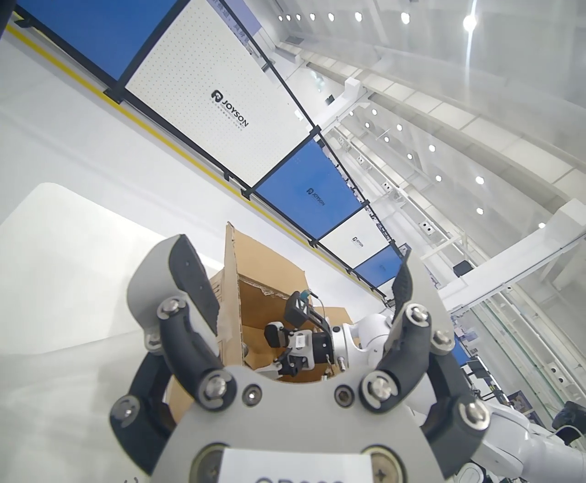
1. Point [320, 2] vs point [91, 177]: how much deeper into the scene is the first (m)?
5.13
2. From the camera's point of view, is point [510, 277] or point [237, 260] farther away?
point [510, 277]
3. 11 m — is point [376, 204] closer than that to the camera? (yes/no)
yes
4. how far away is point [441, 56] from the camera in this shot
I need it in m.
5.94
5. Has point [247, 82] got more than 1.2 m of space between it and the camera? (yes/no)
yes
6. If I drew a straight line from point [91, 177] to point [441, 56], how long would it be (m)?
8.77
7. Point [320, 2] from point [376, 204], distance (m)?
6.56
